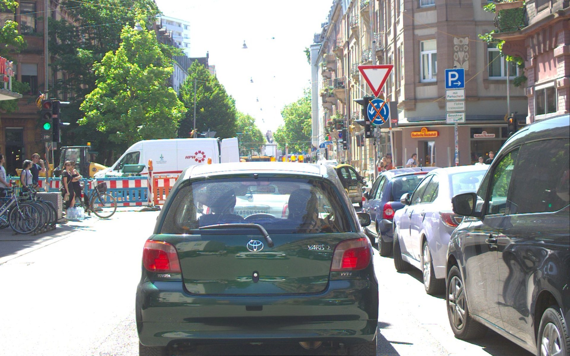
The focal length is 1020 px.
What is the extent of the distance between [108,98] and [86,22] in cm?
1931

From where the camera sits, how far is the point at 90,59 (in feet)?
185

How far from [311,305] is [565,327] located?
1.57 m

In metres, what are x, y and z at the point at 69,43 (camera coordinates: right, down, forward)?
(-13.61, -8.31, 64.83)

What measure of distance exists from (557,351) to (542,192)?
105cm

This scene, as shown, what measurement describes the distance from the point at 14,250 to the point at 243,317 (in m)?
13.8

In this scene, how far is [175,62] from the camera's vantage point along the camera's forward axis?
6237 cm

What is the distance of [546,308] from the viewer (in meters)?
6.23

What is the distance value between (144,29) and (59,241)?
40568 millimetres

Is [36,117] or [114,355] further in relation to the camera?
[36,117]

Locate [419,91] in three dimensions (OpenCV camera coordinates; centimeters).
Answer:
(657, -396, 4901)

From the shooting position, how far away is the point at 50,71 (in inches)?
2356

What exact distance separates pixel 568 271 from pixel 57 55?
58508 mm

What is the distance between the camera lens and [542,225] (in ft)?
21.4

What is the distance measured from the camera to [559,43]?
74.7ft

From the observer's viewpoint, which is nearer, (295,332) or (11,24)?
(295,332)

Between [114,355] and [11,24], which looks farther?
[11,24]

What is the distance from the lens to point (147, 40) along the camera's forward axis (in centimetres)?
5373

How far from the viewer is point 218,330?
627 centimetres

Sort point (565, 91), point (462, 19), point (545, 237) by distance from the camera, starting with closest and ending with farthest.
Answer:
point (545, 237) < point (565, 91) < point (462, 19)

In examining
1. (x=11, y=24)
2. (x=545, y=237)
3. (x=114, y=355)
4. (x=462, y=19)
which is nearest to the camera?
(x=545, y=237)

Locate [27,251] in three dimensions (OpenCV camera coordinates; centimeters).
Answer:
(-482, 145, 1915)

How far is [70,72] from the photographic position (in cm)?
5800
